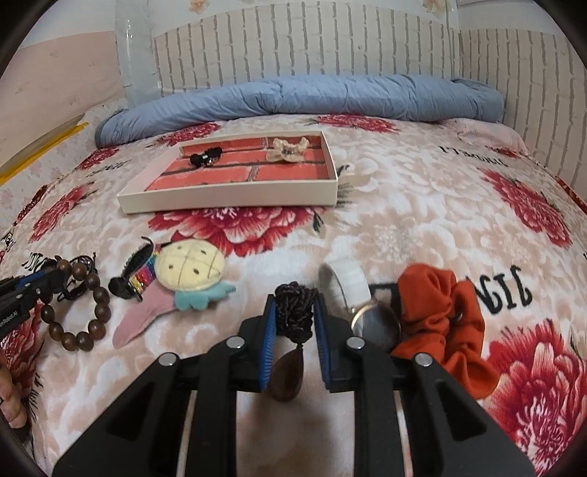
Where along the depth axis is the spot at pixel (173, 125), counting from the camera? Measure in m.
~0.756 metres
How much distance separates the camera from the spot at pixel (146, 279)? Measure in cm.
~18.0 centimetres
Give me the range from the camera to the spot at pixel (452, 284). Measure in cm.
~12.5 centimetres
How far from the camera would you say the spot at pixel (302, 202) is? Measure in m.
~0.271 metres
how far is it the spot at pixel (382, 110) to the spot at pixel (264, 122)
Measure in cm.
~43.4 centimetres
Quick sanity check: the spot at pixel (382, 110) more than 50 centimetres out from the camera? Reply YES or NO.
YES
